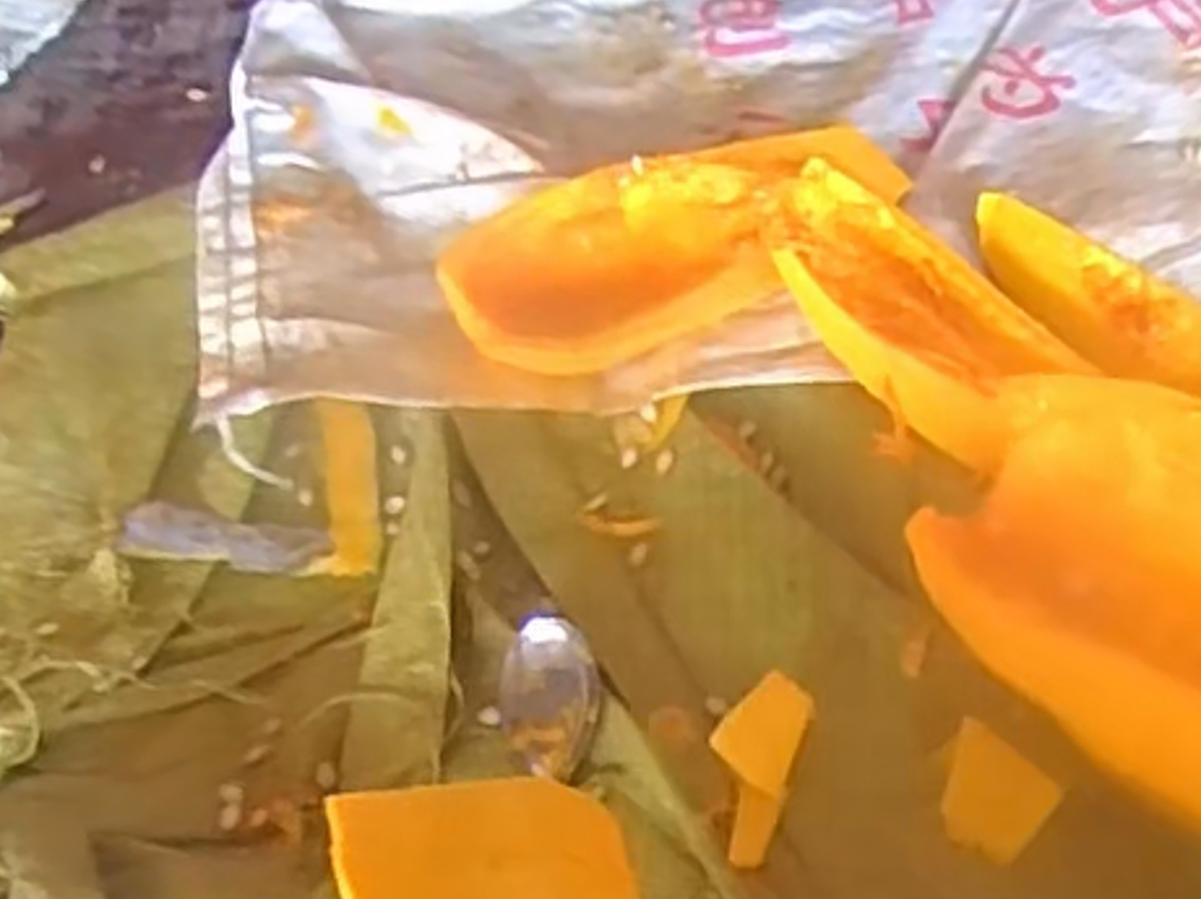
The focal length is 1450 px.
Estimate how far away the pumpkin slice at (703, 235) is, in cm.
69.7
